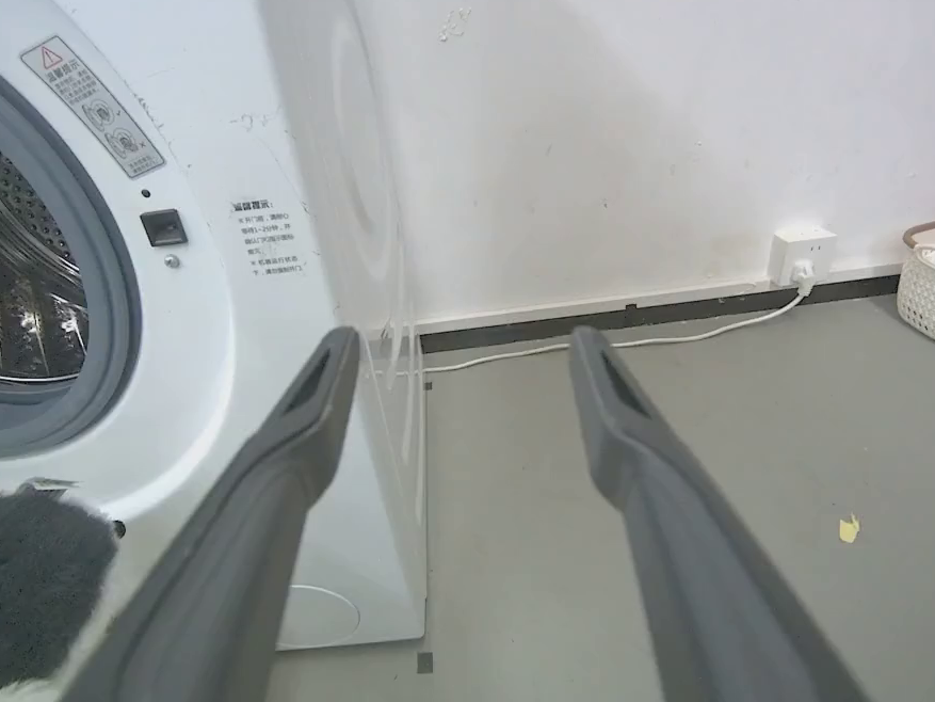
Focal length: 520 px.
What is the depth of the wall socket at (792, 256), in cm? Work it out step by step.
Real size ≈ 11.5 cm
Edge pixels: (770, 256), (833, 256)
Apparent size = 833 − 770 = 63 px
Distance = focal length × real size / apparent size = 520 × 11.5 / 63 = 94.9 cm
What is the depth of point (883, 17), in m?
0.82
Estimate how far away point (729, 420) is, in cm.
81.8
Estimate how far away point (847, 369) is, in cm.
88.2
